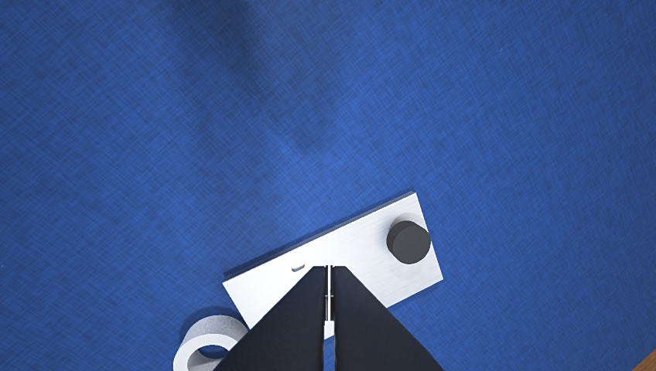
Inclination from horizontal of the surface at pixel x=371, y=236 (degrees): 0
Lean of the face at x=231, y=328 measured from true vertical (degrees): 0
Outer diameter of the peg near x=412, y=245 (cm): 3.3
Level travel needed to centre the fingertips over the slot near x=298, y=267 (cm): 4.0
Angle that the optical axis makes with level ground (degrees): 75
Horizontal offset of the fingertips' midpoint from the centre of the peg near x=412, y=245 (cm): 8.2
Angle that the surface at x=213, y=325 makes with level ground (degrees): 90
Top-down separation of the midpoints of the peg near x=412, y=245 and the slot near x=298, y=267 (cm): 9.1
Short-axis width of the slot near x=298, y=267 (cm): 0.6
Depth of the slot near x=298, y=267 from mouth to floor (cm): 0.3
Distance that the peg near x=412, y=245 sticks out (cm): 1.2
